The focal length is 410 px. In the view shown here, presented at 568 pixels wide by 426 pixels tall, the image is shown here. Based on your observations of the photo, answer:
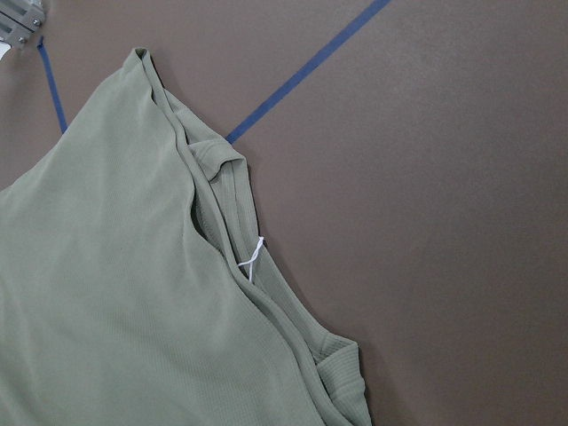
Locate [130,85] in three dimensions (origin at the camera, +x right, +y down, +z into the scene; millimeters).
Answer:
(-158, -128, 417)

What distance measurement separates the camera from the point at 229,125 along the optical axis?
13.43 inches

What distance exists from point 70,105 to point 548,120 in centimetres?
47.2

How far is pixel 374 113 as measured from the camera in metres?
0.28

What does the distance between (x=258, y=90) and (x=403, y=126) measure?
5.01 inches

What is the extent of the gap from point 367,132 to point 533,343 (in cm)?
15.5

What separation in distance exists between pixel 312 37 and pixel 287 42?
2.3cm

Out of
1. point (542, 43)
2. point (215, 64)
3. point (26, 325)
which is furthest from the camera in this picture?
point (26, 325)

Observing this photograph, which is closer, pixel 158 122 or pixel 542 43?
pixel 542 43

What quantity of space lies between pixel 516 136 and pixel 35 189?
1.546 ft

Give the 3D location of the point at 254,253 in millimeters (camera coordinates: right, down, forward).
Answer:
(-22, 30, 290)

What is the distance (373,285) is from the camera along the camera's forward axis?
0.25m

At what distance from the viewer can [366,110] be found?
0.28m

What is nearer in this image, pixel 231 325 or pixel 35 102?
pixel 231 325

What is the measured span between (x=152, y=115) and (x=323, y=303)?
24.8cm

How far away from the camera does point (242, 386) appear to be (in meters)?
0.27

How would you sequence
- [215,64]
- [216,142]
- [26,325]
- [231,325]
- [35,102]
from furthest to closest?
1. [35,102]
2. [26,325]
3. [215,64]
4. [216,142]
5. [231,325]

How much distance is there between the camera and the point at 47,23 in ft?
1.81

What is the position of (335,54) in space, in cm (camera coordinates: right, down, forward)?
(3.8, -11.7, 30.7)

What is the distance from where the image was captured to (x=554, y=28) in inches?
9.29

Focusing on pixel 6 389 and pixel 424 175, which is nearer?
pixel 424 175

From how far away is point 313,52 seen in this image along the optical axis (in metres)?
0.32

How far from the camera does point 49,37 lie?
544 mm
